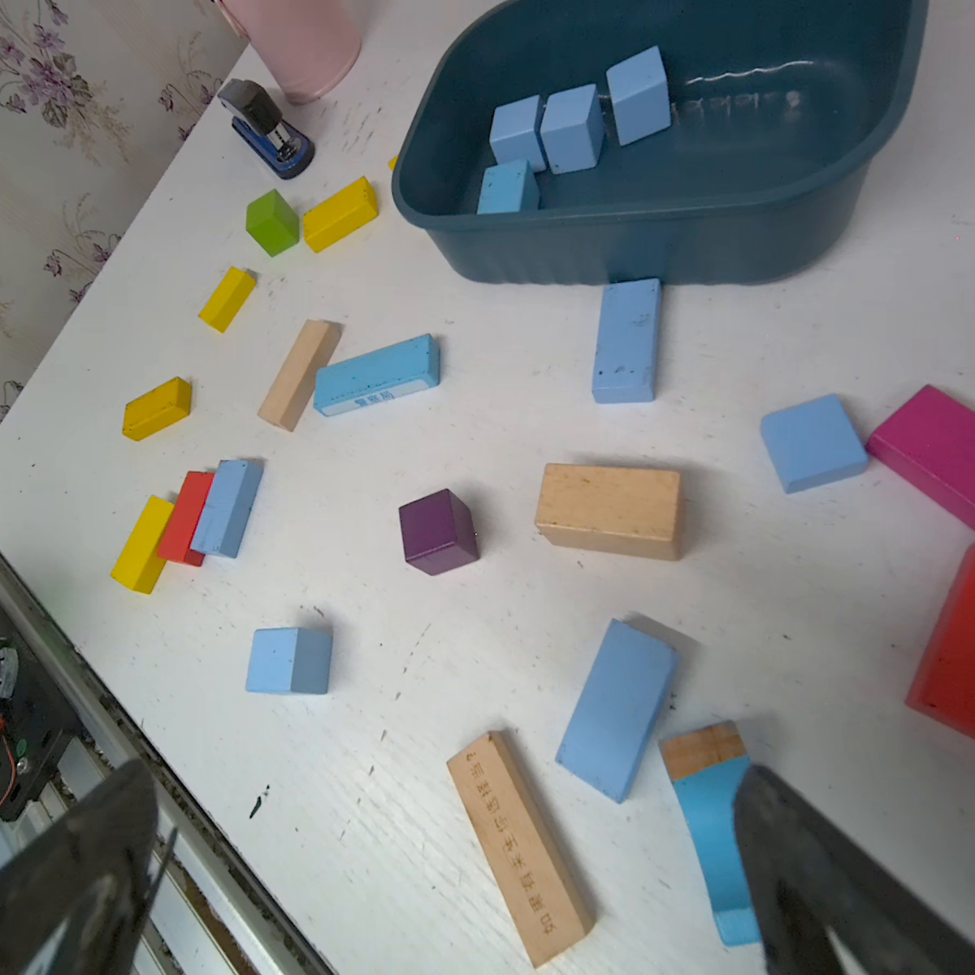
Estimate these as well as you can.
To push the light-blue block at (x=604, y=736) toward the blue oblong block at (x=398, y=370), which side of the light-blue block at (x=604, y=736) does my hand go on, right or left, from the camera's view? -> right
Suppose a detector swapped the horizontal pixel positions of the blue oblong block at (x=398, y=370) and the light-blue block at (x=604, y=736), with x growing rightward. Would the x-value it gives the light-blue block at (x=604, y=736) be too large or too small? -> too small
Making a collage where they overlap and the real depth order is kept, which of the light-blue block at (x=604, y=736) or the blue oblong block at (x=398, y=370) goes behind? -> the blue oblong block
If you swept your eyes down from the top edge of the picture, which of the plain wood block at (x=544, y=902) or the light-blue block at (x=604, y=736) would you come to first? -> the light-blue block
